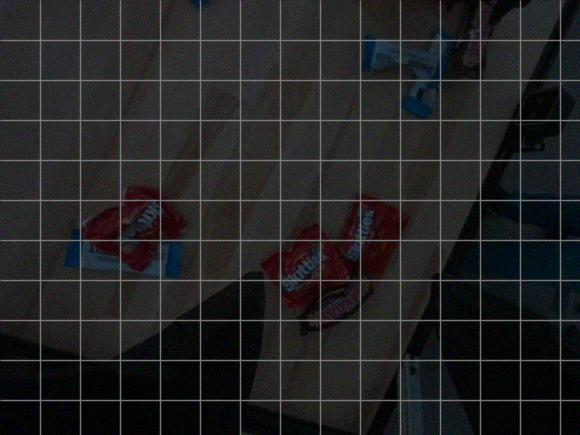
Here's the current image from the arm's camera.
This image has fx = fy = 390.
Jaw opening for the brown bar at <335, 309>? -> 1.3 inches.
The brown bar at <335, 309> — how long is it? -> 3.4 inches.
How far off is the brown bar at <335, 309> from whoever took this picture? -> 15.5 inches.
